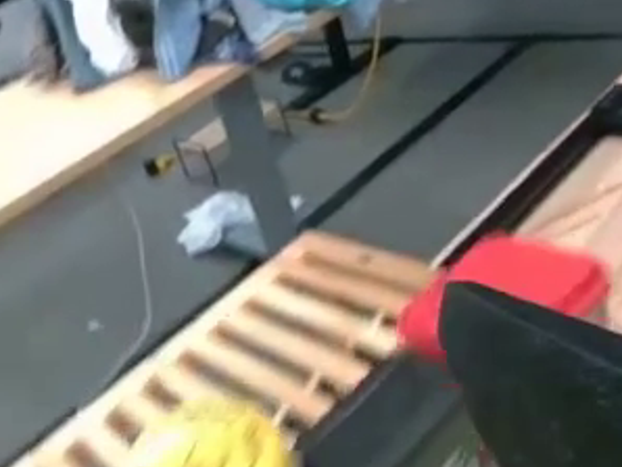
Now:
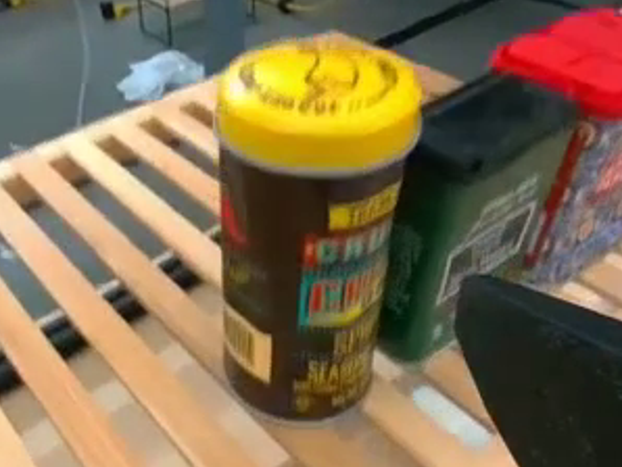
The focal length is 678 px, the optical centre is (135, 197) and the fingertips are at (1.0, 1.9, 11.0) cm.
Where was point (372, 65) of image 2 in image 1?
[238, 439]
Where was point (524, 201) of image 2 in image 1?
out of view
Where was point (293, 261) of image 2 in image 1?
out of view
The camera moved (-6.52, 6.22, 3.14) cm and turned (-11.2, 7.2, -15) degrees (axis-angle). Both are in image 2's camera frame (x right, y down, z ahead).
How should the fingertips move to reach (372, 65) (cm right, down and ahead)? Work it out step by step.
Same point in image 1: (238, 439)
Lens distortion: small
Corrected for the turn = (238, 439) rotated by (11.2, -7.2, 15) degrees = (104, 304)
Shift in x = 104 - 372 = -268 px
Pixels from centre = 104 - 135 = -31 px
Depth = (focal length × move right - pixels from centre × move ahead) / shift = (678 × (-6.52) - (-31) × 3.14) / (-268) = (-4420.56 - (-97.34)) / (-268) = -4323.22 / (-268) = 16.1 cm
Right of the camera = (x - centre x) × depth / focal length = (372 - 135) × 16.1 / 678 = 5.6 cm
Down from the camera = (y - centre y) × depth / focal length = (65 - 197) × 16.1 / 678 = -3.1 cm
From the fingertips = (right, down, depth) - fingertips = (5.6, -3.1, 16.1) - (1.0, 1.9, 11.0) = (4.6, -5.0, 5.1) cm
Between the fingers? no
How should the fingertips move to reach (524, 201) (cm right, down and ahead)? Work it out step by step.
Same point in image 1: out of view, so can't triangulate
Depth by eye ≈ 20.5 cm
Right of the camera = (x - centre x) × depth / focal length = (524 - 135) × 20.5 / 678 = 11.8 cm
Down from the camera = (y - centre y) × depth / focal length = (201 - 197) × 20.5 / 678 = 0.1 cm
From the fingertips = (right, down, depth) - fingertips = (11.8, 0.1, 20.5) - (1.0, 1.9, 11.0) = (10.8, -1.8, 9.5) cm
Between the fingers? no
